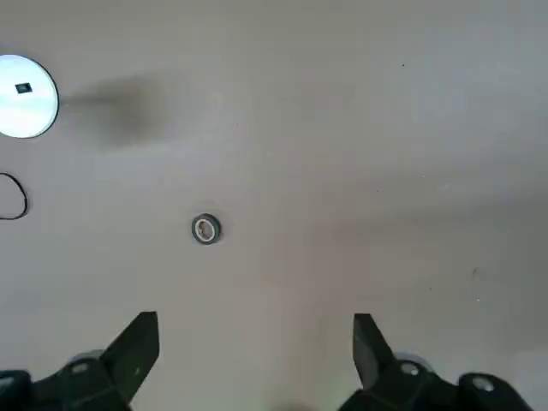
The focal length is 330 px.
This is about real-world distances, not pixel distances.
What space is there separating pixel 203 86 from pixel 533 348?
31.04 inches

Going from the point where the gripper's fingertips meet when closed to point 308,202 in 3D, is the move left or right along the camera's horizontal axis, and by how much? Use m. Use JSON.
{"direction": "right", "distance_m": 0.068}

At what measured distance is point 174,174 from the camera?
0.60 meters

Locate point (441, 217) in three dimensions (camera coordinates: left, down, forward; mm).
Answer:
(-300, 14, 599)

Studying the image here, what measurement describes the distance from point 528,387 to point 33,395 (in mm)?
850

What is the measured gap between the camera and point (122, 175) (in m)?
0.60

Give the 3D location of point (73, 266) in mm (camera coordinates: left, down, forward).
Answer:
(392, 109, 639)

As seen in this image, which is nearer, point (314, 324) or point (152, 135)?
point (152, 135)

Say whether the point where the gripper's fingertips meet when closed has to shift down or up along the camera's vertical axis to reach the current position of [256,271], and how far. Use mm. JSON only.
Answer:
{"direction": "down", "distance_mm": 64}

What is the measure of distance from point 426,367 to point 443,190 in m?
0.56

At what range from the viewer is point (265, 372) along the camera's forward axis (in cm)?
66.5

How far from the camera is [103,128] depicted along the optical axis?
1.936ft

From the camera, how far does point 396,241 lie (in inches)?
24.00

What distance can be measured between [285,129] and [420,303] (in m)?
0.41

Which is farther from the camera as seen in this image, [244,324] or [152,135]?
[244,324]

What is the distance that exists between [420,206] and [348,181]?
14.0 centimetres

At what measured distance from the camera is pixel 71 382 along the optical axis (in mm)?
90

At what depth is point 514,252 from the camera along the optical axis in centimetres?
60.5

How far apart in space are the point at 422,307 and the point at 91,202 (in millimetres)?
656

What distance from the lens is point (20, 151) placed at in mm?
603

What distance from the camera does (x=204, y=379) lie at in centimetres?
67.3

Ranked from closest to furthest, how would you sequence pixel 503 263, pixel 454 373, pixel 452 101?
1. pixel 452 101
2. pixel 503 263
3. pixel 454 373

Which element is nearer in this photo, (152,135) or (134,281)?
(152,135)

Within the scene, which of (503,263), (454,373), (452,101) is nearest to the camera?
(452,101)

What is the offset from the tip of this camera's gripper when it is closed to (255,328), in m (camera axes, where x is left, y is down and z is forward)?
(0.031, 0.180, 0.492)

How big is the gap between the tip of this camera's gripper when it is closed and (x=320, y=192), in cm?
45.8

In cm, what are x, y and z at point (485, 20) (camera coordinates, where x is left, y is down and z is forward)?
(-34.4, -31.0, 53.9)
